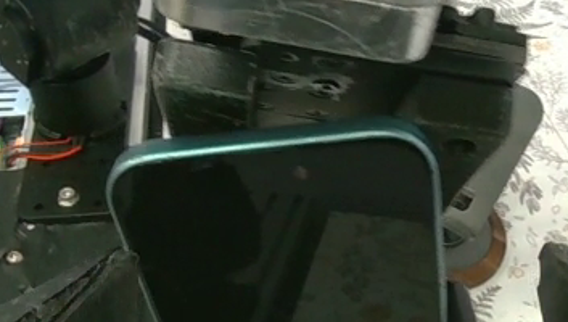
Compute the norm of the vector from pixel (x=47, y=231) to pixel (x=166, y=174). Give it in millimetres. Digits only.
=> 364
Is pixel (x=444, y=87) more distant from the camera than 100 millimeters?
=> yep
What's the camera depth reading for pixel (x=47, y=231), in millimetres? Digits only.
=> 484
